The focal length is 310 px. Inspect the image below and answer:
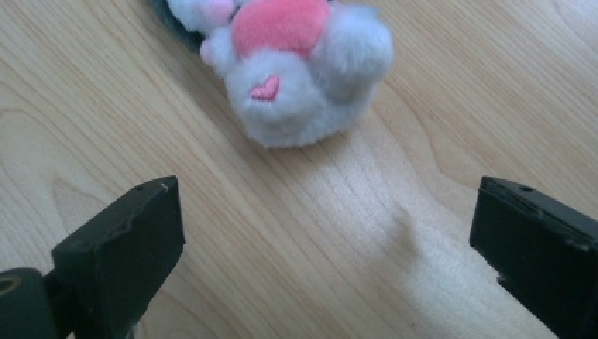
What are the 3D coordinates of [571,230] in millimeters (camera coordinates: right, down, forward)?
(54, 12, 60)

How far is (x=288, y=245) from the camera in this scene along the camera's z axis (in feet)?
0.398

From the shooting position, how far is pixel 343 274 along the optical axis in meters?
0.119

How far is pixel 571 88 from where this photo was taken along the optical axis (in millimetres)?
142

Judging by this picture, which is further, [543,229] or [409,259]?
[409,259]

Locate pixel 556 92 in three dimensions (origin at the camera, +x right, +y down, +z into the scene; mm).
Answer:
(119, -35, 141)

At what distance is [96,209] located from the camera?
0.123 m

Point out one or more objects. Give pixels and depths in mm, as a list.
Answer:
- plush toy [301, 72]: 93 mm

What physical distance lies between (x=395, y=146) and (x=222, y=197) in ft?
0.251

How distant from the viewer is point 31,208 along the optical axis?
0.123 m

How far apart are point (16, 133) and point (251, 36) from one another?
116mm

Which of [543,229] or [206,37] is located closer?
[543,229]

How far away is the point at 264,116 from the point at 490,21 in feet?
0.439

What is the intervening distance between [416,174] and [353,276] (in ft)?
0.163

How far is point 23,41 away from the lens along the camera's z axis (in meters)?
0.143

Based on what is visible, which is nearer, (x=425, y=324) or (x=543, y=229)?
(x=543, y=229)

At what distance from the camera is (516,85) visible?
0.464ft

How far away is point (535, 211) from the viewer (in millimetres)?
67
